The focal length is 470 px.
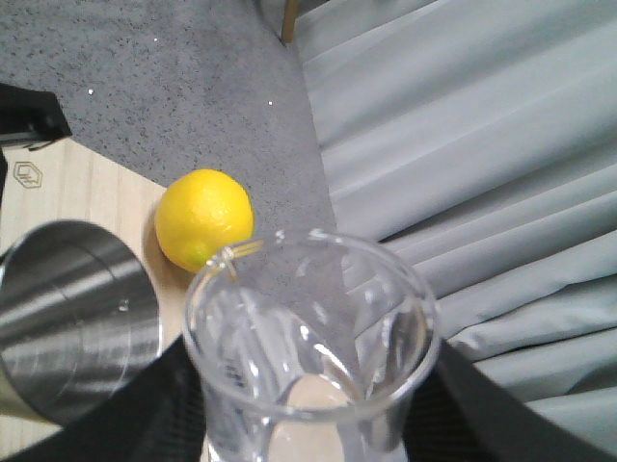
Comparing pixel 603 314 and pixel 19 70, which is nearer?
pixel 19 70

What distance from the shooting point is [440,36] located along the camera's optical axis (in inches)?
27.55

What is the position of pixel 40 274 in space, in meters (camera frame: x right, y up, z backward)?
(-0.064, -0.013, -0.112)

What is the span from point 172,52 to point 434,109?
402 millimetres

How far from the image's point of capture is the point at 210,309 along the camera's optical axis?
0.102 metres

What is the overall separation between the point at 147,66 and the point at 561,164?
494 millimetres

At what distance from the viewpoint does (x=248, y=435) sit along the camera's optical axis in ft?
0.268

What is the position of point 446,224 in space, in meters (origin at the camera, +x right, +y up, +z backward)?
(0.183, -0.006, -0.641)

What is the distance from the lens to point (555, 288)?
511 millimetres

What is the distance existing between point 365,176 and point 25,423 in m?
0.561

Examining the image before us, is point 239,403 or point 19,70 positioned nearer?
point 239,403

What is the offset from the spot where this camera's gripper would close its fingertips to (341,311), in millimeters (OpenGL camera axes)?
(7, 9, 0)

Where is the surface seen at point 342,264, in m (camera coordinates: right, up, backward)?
(0.007, -0.010, -0.112)

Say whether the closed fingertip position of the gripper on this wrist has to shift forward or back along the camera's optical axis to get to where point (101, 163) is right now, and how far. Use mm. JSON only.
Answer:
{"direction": "forward", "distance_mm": 199}

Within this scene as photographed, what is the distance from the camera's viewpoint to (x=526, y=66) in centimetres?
66.7

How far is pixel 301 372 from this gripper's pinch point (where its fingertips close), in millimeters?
14

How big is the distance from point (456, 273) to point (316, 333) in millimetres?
497

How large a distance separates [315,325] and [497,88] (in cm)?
65.5

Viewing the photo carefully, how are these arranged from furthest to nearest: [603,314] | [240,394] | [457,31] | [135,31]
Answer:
[457,31], [603,314], [135,31], [240,394]

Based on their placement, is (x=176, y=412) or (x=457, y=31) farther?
(x=457, y=31)

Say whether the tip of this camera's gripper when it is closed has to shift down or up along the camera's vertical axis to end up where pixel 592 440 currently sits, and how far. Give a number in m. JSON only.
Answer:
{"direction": "down", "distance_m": 0.185}

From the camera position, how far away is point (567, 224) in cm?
53.1

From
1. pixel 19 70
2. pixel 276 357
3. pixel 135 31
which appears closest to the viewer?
pixel 276 357

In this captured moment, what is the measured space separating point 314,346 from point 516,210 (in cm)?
50.7

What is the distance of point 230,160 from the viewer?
19.82 inches

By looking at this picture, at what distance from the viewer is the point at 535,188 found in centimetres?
60.3

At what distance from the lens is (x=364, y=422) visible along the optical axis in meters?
0.080
